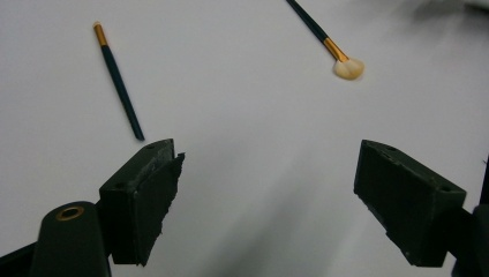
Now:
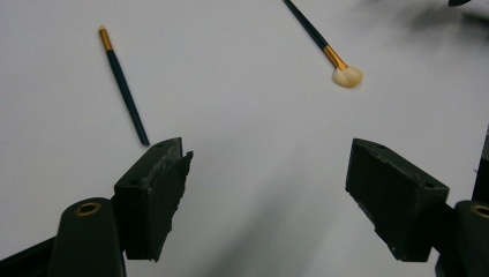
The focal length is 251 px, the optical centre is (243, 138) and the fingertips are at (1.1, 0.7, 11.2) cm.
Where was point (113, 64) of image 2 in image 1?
[108, 60]
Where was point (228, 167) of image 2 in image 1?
[226, 167]
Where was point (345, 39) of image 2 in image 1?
[345, 31]
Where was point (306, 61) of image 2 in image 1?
[305, 54]
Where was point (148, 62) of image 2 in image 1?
[144, 58]
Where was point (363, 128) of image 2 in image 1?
[366, 121]
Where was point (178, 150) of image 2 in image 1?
[169, 152]
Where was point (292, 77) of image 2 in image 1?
[291, 71]
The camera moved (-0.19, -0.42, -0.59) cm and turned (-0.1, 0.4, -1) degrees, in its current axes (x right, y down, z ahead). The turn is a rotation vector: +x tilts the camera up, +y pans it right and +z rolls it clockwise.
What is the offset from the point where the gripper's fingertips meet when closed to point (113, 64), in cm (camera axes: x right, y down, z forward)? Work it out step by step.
Match in image 1: (108, 60)
Lens distortion: small
Corrected for the turn = (108, 60) rotated by (0.1, -0.4, 1) degrees = (107, 57)
Parallax in y = 57 - 64 = -7 px, too small to triangulate
Depth by eye ≈ 21.6 cm
Right of the camera = (x - centre x) * depth / focal length = (113 - 243) * 21.6 / 251 = -11.2 cm
Down from the camera = (y - centre y) * depth / focal length = (64 - 138) * 21.6 / 251 = -6.4 cm
Offset = (right, down, depth) - fingertips = (-11.2, -6.4, 21.6) - (1.1, 0.7, 11.2) = (-12.3, -7.1, 10.4) cm
Between the fingers? no
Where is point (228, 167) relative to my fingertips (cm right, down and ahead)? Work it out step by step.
Match in image 1: (226, 167)
Lens distortion: small
Corrected for the turn = (226, 167) rotated by (0.1, -0.4, 1) degrees = (224, 166)
Parallax in x = 224 - 228 = -4 px, too small to triangulate
Depth by eye ≈ 17.1 cm
Right of the camera = (x - centre x) * depth / focal length = (228 - 243) * 17.1 / 251 = -1.0 cm
Down from the camera = (y - centre y) * depth / focal length = (167 - 138) * 17.1 / 251 = 2.0 cm
Offset = (right, down, depth) - fingertips = (-1.0, 2.0, 17.1) - (1.1, 0.7, 11.2) = (-2.1, 1.3, 5.9) cm
Between the fingers? no
